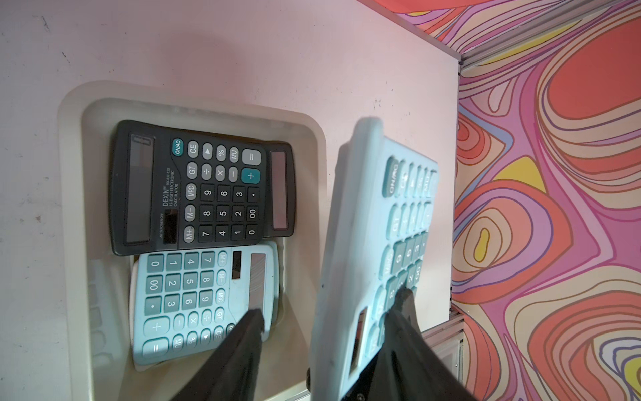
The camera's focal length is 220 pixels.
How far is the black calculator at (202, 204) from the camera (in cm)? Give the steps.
Physical size ≈ 12.2 cm
Opposite edges: (202, 132), (202, 247)
Apparent size = 247 - 132 = 115 px
Distance = focal length × physical size / apparent size = 220 × 12.2 / 115 = 23.3 cm
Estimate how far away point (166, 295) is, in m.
0.252
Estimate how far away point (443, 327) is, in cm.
63.6
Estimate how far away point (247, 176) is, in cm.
27.8
